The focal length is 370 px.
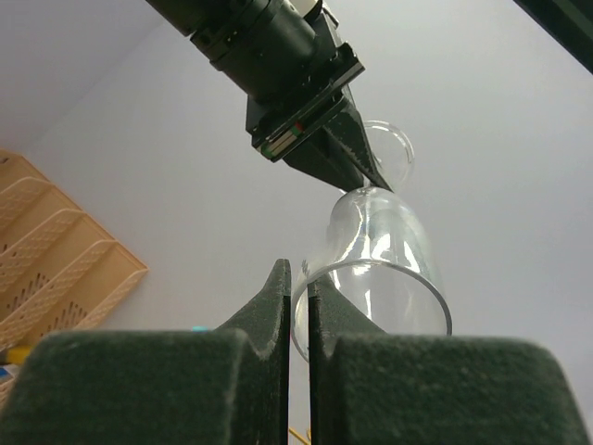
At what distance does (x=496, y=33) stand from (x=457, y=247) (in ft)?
1.444

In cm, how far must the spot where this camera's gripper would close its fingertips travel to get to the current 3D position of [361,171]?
11.4

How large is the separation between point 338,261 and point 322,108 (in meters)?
0.118

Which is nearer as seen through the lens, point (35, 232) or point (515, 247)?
point (35, 232)

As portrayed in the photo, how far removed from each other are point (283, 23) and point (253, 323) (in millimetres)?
180

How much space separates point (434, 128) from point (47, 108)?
72.5cm

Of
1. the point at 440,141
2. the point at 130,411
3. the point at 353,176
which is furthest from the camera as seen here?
the point at 440,141

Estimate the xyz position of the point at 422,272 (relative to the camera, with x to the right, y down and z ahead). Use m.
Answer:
(0.043, 0.016, 0.132)

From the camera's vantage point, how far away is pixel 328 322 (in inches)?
3.28

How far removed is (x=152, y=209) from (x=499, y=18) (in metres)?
0.794

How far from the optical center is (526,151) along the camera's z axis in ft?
2.371

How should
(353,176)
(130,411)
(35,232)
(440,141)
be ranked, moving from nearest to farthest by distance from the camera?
1. (130,411)
2. (353,176)
3. (35,232)
4. (440,141)

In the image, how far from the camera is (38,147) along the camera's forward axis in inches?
27.19

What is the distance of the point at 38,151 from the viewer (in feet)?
2.265

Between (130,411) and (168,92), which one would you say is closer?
(130,411)

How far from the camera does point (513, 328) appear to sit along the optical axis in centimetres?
71.1

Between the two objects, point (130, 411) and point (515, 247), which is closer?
point (130, 411)

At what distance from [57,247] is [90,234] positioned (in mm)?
62

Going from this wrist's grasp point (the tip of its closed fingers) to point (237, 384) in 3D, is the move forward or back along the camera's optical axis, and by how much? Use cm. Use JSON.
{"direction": "back", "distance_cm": 11.1}

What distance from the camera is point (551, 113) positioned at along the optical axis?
0.730 meters

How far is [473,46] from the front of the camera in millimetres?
720

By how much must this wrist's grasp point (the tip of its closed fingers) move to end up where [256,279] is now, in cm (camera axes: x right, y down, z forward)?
(-9.1, 8.8, 57.5)

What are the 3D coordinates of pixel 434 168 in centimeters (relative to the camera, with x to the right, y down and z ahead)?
(25.6, -11.5, 70.6)

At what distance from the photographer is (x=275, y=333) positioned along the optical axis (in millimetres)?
76

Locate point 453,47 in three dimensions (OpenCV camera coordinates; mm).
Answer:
(300, -357, 717)

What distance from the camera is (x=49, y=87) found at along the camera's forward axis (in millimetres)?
626

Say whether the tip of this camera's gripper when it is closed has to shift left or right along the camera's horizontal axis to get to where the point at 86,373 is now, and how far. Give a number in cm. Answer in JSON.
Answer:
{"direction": "left", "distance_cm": 1.9}
